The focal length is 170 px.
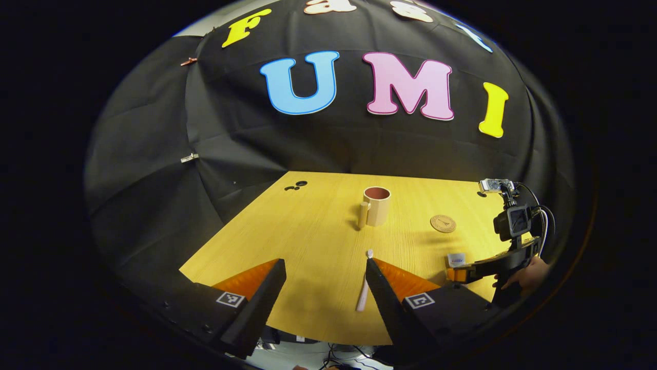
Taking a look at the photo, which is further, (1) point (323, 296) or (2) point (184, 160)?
(2) point (184, 160)

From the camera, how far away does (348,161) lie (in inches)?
28.49

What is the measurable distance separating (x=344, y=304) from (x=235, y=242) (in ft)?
1.05

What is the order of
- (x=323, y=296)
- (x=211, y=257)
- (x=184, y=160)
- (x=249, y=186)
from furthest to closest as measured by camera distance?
(x=249, y=186) > (x=184, y=160) > (x=211, y=257) > (x=323, y=296)

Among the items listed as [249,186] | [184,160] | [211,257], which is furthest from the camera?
[249,186]

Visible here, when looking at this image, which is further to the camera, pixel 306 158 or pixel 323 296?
pixel 306 158

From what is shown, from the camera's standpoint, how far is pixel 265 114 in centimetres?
61.4

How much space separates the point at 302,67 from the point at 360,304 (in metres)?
0.80

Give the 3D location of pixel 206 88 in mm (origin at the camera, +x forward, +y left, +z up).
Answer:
(512, 609, 591)

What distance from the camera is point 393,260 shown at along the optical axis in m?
0.33

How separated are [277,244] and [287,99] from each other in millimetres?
578

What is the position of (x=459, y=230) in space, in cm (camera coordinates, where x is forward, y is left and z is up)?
(37.3, -38.5, -12.8)

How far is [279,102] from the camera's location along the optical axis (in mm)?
564

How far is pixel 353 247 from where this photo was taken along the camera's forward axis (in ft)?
1.22

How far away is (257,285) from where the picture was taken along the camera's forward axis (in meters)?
0.10

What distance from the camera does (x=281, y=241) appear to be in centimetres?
39.5

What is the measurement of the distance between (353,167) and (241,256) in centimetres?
59.1

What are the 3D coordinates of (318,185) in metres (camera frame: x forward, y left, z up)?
(0.689, 0.037, 0.029)

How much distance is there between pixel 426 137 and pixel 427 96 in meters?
0.19

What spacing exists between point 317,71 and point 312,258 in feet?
2.19

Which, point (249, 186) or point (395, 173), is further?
point (249, 186)

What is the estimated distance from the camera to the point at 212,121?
615 mm

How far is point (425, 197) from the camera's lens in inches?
22.03
